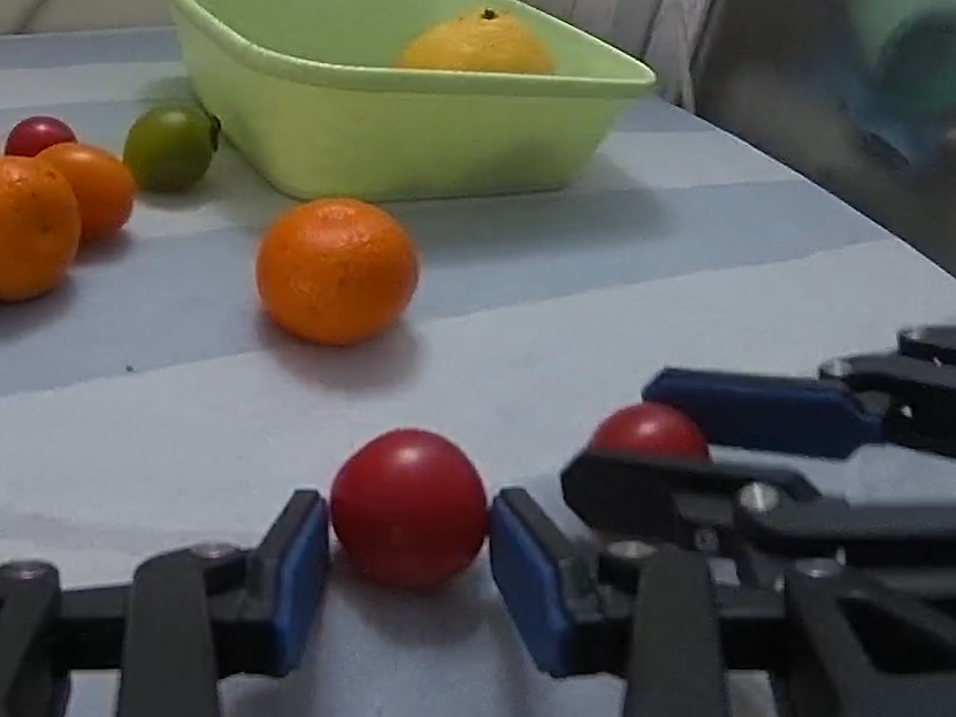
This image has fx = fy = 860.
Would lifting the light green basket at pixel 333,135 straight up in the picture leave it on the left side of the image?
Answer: yes
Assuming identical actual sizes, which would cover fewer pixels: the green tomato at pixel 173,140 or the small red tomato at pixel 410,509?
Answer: the green tomato
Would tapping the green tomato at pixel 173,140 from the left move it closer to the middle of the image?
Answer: yes
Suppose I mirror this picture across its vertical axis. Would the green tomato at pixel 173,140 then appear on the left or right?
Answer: right
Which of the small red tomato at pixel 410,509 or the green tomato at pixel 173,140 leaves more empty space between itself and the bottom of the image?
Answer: the green tomato
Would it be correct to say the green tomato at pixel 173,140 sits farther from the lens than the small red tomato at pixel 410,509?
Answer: yes
